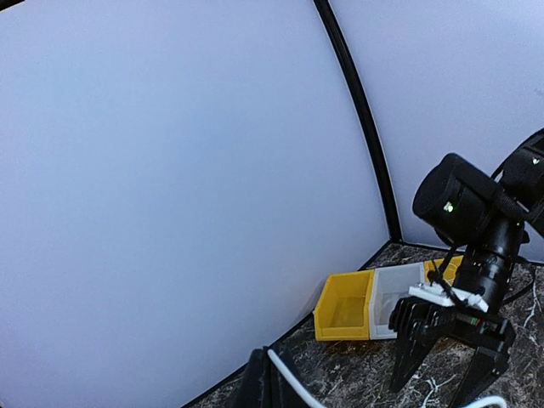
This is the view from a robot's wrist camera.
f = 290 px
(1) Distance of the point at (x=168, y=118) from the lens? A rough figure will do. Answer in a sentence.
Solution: Relative to the camera, the point at (x=168, y=118) sits at a depth of 53 cm.
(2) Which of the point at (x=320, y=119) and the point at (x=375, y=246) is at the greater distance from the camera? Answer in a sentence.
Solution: Between the point at (x=320, y=119) and the point at (x=375, y=246), the one lying at greater depth is the point at (x=375, y=246).
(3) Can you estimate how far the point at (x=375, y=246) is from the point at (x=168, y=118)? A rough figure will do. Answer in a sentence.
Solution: Measured in 3D, the distance from the point at (x=168, y=118) to the point at (x=375, y=246) is 71 cm.
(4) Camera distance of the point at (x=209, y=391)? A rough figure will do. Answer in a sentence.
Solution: The point at (x=209, y=391) sits 58 cm from the camera.
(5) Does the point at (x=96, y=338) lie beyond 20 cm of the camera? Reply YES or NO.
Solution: YES
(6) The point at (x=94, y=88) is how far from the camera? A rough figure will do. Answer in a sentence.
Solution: The depth of the point at (x=94, y=88) is 45 cm.
